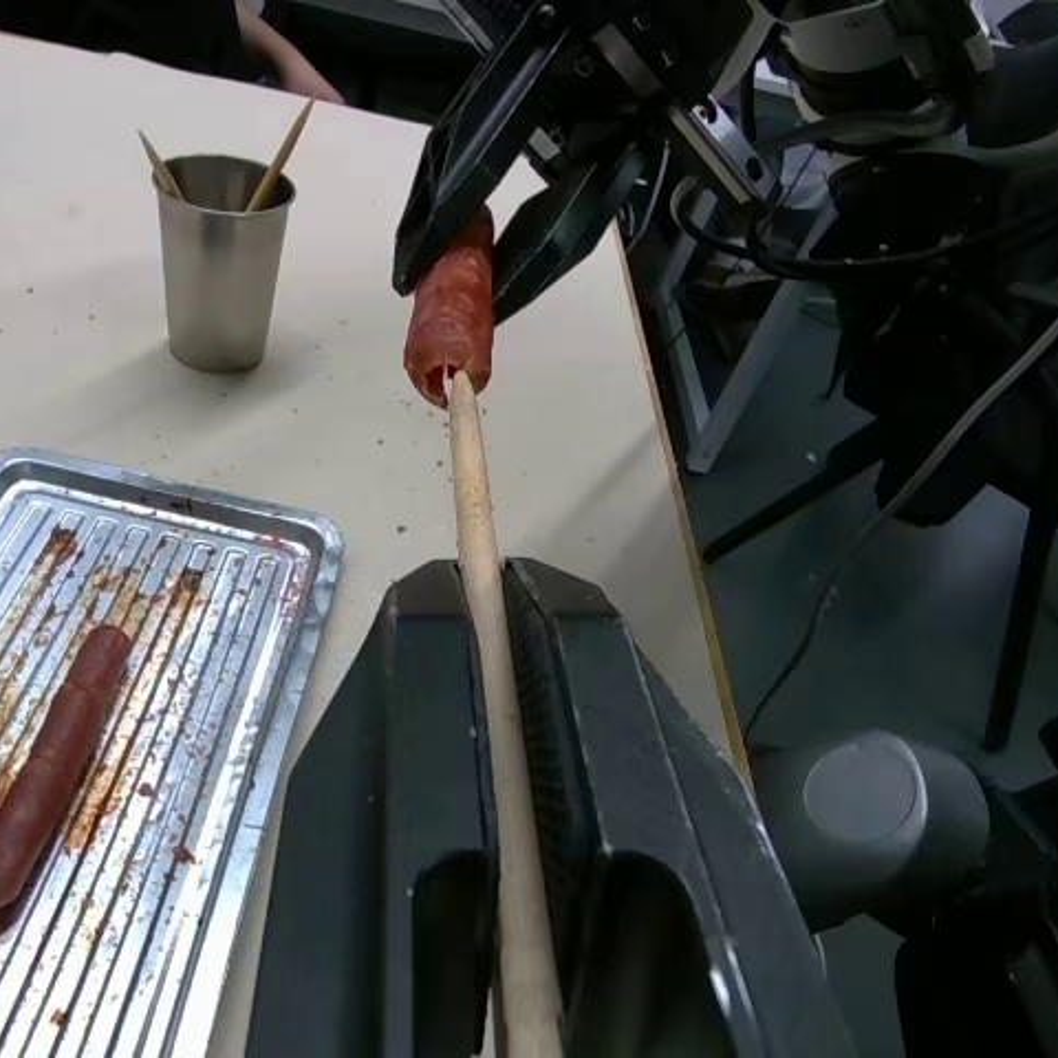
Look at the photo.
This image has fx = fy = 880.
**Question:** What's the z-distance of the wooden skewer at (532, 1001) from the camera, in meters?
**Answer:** 0.064 meters

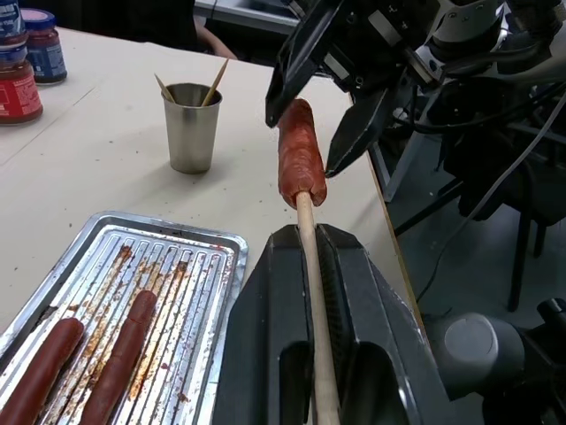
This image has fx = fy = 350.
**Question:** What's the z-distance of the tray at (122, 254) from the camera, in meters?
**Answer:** 0.305 meters

